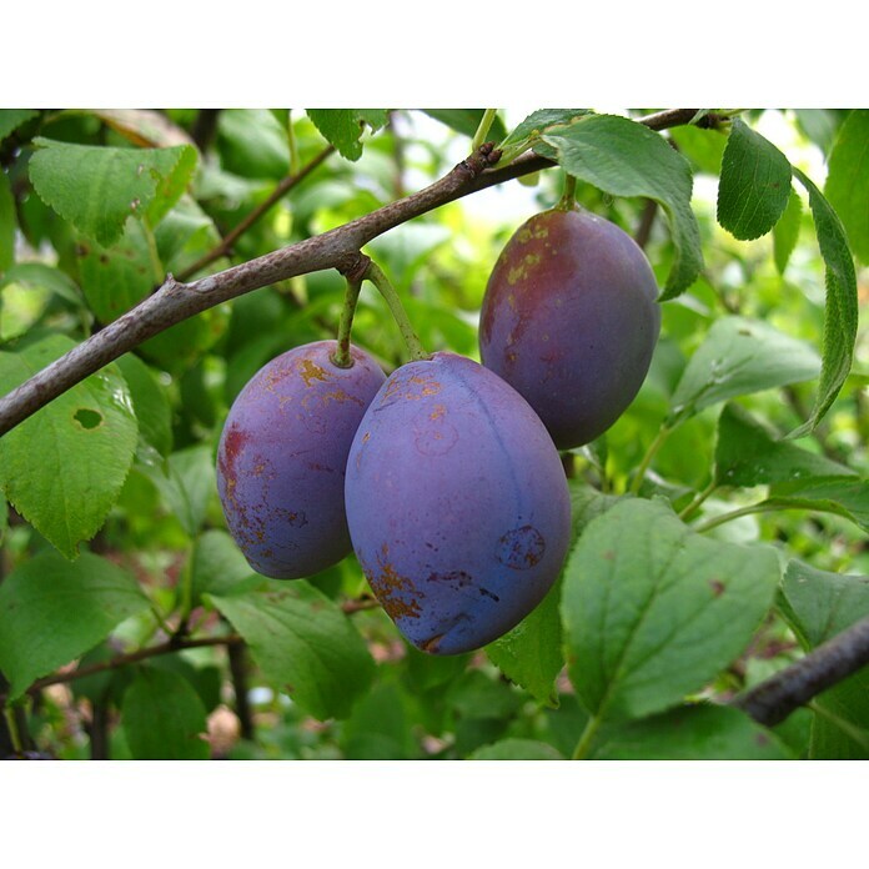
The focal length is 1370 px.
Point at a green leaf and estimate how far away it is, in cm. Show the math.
Pixel: (835, 306)
Edge pixels: (803, 174), (823, 416)
Span in pixels = √((823 - 803)² + (416 - 174)²) = 243 px
Actual span ≈ 4.3 cm
Distance = focal length × actual span / span in pixels = 1370 × 4.3 / 243 = 24.2 cm
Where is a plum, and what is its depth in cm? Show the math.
Pixel: (456, 505)
Edge pixels: (438, 352), (471, 647)
Span in pixels = √((471 - 438)² + (647 - 352)²) = 297 px
Actual span ≈ 4.9 cm
Distance = focal length × actual span / span in pixels = 1370 × 4.9 / 297 = 22.6 cm
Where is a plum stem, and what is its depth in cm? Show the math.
Pixel: (396, 311)
Edge pixels: (370, 262), (422, 358)
Span in pixels = √((422 - 370)² + (358 - 262)²) = 109 px
Actual span ≈ 2.0 cm
Distance = focal length × actual span / span in pixels = 1370 × 2.0 / 109 = 25.1 cm
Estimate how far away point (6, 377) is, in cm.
28.2
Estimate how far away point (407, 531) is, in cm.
22.2
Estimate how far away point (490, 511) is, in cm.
22.2
